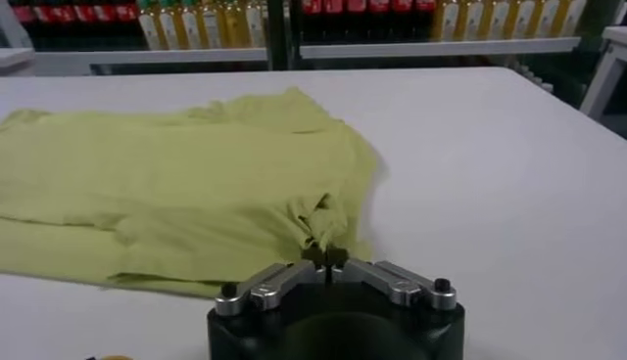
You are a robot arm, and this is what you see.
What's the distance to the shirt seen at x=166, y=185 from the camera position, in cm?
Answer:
Maybe 31.6 centimeters.
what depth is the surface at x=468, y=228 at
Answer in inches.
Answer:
The camera is 10.2 inches from the surface at x=468, y=228.
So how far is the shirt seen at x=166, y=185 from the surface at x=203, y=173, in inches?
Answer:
That's roughly 1.5 inches.
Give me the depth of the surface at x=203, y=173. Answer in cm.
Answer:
That's 33.0 centimeters.
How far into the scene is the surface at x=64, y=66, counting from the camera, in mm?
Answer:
The camera is 1127 millimeters from the surface at x=64, y=66.
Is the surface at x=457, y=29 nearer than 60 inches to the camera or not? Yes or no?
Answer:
yes
